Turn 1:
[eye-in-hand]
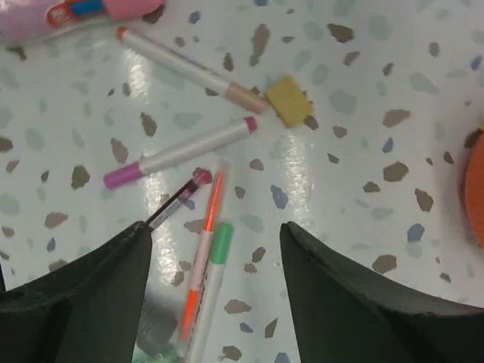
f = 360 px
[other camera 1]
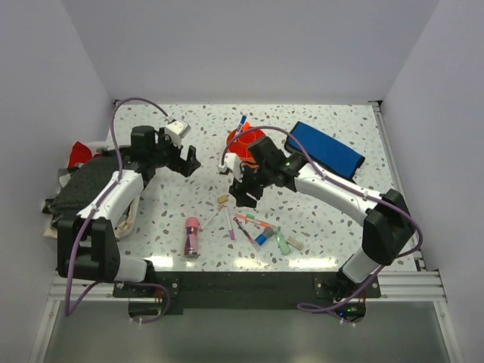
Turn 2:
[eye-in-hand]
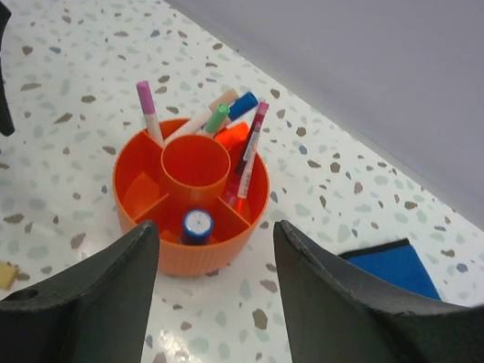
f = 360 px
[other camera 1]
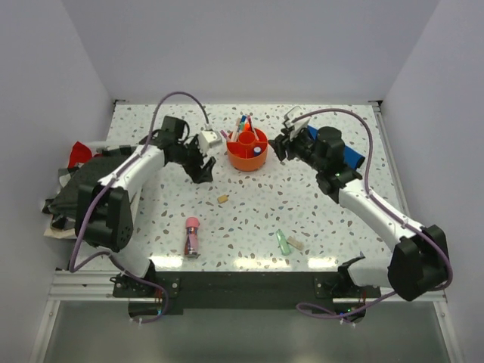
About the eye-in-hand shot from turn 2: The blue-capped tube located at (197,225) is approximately 2.7 cm in width.
